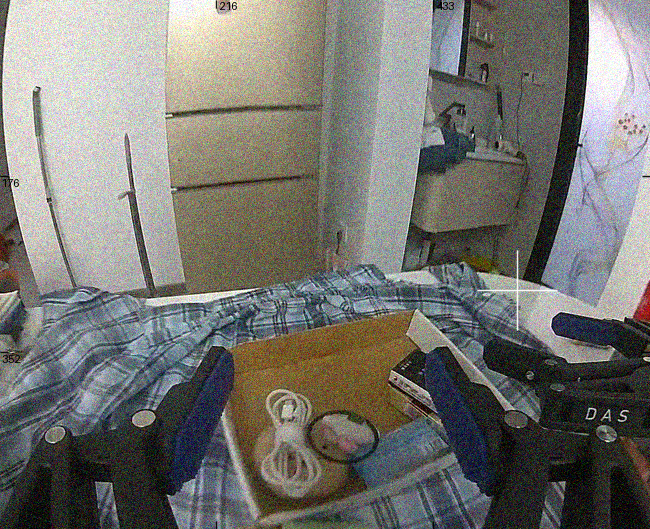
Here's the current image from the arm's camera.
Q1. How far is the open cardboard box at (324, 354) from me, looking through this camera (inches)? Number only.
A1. 14.5

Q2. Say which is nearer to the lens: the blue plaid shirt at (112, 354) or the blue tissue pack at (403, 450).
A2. blue tissue pack

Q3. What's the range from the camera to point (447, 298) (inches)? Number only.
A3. 17.4

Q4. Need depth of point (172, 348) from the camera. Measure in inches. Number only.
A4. 13.4

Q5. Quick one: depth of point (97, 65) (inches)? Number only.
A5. 40.6

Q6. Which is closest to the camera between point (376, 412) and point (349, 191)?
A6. point (376, 412)

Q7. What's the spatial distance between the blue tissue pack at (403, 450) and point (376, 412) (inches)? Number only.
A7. 2.7

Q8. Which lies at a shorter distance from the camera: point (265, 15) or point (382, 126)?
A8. point (265, 15)

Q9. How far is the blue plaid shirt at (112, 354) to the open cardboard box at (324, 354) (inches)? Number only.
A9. 9.9

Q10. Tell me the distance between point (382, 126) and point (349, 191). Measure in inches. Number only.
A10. 14.7

